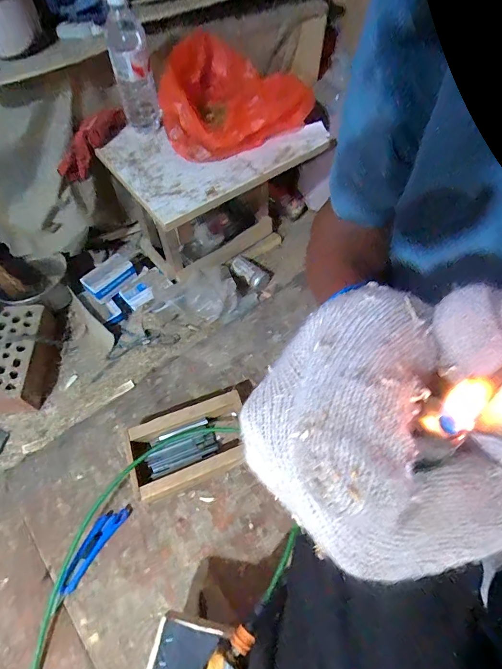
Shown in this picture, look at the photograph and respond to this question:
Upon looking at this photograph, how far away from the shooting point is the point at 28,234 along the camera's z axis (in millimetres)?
817

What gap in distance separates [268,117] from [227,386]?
0.556 meters

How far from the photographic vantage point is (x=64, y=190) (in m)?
0.756

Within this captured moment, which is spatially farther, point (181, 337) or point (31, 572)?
point (181, 337)

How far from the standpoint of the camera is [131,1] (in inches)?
25.19

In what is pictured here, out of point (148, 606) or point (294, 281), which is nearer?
point (148, 606)

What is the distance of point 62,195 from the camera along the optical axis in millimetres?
767

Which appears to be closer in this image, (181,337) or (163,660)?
(163,660)

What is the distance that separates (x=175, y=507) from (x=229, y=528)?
0.108m

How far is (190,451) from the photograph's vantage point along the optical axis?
73.8 cm

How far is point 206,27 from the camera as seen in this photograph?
31.00 inches

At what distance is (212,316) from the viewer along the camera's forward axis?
2.909ft

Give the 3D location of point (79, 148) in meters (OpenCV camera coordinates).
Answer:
(-0.315, -0.343, 0.690)

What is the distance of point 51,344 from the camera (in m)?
0.872

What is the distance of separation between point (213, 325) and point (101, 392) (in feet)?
0.977

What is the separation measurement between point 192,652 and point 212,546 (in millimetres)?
173

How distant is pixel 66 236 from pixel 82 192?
135 millimetres

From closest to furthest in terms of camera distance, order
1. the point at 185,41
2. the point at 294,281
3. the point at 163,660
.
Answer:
1. the point at 163,660
2. the point at 185,41
3. the point at 294,281

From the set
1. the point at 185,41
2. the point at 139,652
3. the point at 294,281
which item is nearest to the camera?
the point at 139,652

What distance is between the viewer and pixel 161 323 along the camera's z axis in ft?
2.932

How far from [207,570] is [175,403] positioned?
0.320 meters

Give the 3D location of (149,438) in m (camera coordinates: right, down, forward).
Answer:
(-0.195, 0.201, 0.725)

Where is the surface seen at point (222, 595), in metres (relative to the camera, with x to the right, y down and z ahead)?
(-0.048, 0.442, 0.635)
